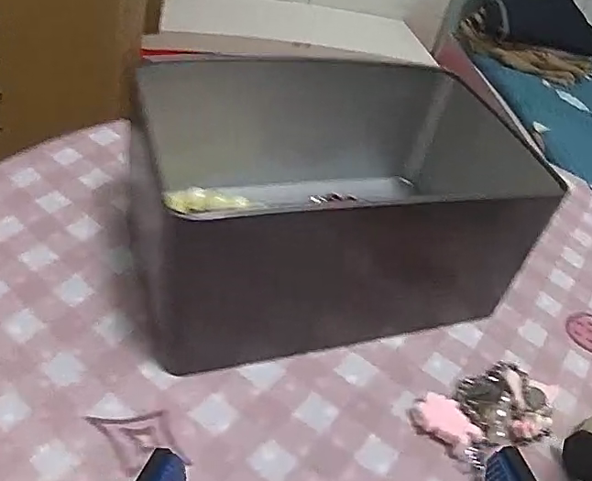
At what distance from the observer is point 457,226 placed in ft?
0.584

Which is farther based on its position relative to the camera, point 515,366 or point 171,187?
point 171,187

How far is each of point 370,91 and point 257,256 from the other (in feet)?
0.403

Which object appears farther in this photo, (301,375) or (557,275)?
(557,275)

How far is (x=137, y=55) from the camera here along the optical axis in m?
0.993

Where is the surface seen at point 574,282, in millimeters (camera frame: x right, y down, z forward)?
(141, 19, 264)

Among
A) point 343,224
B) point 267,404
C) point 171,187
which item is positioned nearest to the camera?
point 343,224

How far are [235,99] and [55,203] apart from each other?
91 mm

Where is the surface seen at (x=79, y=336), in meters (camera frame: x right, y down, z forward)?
(-0.077, 0.032, 0.188)

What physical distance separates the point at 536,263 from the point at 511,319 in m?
0.049

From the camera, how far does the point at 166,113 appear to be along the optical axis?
0.219 m

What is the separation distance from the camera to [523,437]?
18.4 cm

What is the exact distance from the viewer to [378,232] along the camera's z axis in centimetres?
16.6

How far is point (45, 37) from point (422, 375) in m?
0.732

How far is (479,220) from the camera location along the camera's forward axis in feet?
0.591

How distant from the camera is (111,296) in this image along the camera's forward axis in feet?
0.669

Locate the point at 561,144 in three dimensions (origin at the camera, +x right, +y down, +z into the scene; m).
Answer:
(0.535, -0.210, 1.062)

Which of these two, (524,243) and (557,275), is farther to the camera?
(557,275)

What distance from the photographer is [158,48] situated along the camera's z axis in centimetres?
115.1

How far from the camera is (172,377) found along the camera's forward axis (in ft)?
0.602

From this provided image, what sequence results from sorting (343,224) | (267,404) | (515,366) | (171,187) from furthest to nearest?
(171,187), (515,366), (267,404), (343,224)

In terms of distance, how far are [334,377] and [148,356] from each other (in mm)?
66

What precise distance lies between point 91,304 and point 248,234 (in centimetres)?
8.4
